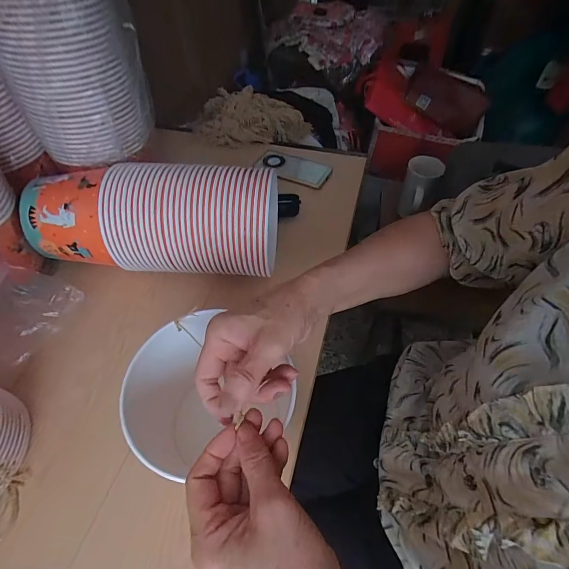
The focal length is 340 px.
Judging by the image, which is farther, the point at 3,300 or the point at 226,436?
the point at 3,300

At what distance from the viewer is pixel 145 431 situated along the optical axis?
0.37 m

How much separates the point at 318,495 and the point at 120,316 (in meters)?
0.38

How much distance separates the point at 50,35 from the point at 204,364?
1.411 ft

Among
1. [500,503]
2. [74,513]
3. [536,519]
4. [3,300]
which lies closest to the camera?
[536,519]

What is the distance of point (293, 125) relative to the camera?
827 mm

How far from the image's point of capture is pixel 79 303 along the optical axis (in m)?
0.48

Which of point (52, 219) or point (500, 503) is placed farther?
point (52, 219)

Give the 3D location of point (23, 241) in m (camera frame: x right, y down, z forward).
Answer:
(-0.393, -0.064, 0.497)

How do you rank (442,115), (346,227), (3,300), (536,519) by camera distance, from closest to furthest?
(536,519), (3,300), (346,227), (442,115)

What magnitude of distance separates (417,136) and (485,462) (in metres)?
1.18

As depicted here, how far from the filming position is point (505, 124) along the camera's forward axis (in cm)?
146.9

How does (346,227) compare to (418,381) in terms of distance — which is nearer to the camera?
(418,381)

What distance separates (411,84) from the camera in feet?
3.97

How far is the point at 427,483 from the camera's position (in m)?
0.34

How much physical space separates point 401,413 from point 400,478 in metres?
0.07

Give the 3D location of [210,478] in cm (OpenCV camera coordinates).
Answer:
(-5.5, 14.4, 24.8)

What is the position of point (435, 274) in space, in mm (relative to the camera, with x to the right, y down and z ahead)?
(179, -12, 400)

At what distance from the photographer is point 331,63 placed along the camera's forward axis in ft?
4.27

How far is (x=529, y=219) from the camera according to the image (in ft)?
0.93

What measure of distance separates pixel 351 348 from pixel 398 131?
2.584ft

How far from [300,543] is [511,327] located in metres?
0.22

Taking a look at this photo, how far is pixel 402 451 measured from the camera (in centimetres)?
38.0
